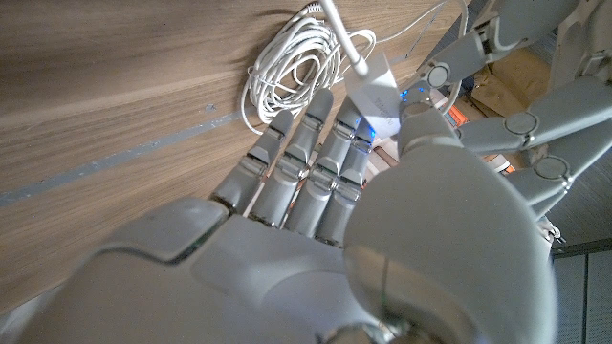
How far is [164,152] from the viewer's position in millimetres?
305

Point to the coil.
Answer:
(292, 62)

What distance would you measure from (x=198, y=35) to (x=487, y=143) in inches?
10.35

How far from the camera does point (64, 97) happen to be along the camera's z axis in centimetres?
18.5

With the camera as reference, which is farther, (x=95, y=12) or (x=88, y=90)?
(x=88, y=90)

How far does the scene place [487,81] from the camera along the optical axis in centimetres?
144.0

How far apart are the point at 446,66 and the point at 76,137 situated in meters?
0.335

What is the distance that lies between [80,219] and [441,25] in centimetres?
92.4

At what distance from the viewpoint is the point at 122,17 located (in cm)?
17.0

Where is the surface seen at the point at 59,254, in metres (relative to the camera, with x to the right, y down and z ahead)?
(-0.379, 0.105, 0.322)

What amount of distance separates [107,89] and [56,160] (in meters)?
0.094

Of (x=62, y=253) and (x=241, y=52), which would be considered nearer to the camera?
(x=241, y=52)

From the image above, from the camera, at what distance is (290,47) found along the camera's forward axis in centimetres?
26.4

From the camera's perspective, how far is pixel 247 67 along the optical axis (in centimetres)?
28.7

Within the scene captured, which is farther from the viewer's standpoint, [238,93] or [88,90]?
[238,93]

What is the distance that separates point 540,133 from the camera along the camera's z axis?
0.368 feet

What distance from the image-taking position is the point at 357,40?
41.0cm

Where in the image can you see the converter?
[378, 100]

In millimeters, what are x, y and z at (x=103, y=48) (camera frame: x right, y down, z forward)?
(-171, -101, 177)

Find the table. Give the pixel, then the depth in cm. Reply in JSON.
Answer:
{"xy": [105, 86], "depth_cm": 19.8}
